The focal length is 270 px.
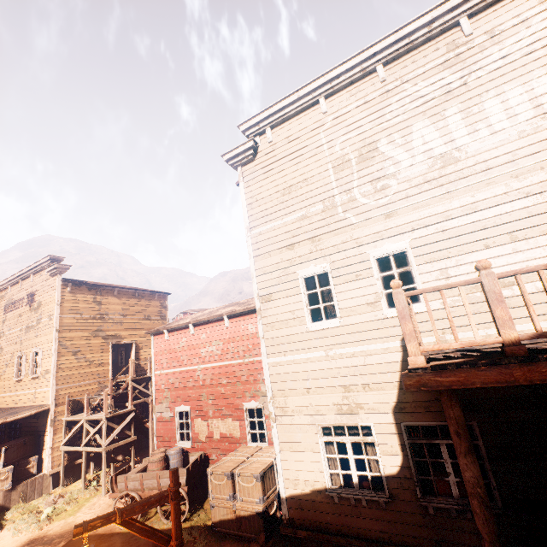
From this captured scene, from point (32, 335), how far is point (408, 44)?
23161 mm

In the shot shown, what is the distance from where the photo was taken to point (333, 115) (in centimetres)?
814

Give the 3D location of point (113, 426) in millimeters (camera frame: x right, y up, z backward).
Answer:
(-7979, -7596, -13617)

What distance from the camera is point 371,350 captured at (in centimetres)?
661

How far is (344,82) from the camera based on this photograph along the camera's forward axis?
8016 millimetres

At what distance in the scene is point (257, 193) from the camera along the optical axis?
9047mm

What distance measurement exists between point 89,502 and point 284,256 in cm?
1413

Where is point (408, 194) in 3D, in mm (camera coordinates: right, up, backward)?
(3328, 1955, -6762)

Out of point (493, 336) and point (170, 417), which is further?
point (170, 417)

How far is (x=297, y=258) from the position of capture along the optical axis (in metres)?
7.96

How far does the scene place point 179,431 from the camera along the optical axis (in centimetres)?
1280

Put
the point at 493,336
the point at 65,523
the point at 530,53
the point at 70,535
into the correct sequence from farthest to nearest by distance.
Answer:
the point at 65,523
the point at 70,535
the point at 530,53
the point at 493,336

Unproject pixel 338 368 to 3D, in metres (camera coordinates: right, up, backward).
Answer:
(1.65, -2.41, -6.91)

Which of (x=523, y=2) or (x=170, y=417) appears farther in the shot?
(x=170, y=417)

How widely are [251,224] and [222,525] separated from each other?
961cm

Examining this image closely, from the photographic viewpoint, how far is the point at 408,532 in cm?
570

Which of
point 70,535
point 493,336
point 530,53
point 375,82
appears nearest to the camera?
point 493,336

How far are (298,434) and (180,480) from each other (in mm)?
5857

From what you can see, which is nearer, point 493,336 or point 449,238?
point 493,336

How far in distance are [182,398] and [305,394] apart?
8197 millimetres

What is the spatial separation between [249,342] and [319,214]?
21.1ft

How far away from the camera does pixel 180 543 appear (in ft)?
16.3

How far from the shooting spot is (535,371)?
2791 millimetres
